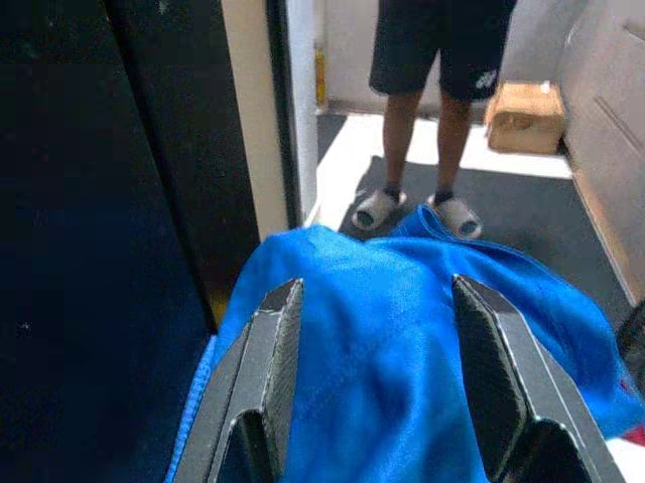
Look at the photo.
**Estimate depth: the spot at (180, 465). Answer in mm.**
63 millimetres

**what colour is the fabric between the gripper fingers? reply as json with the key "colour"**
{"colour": "blue"}

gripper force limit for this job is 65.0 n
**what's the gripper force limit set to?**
65.0 n

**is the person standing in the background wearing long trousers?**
no, they're wearing shorts

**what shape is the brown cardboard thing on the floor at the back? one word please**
boxy

